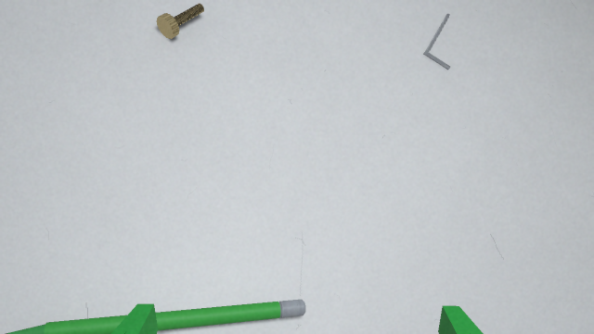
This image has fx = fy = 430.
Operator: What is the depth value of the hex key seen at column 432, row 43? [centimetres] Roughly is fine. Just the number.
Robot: 34
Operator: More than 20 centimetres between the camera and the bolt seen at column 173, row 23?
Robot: Yes.
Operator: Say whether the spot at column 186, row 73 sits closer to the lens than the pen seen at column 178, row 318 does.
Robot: No.
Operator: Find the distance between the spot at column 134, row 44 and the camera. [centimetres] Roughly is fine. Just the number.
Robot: 26
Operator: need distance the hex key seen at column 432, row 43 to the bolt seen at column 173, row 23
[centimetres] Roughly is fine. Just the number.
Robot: 20
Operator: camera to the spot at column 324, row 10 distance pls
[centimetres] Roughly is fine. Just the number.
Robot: 32
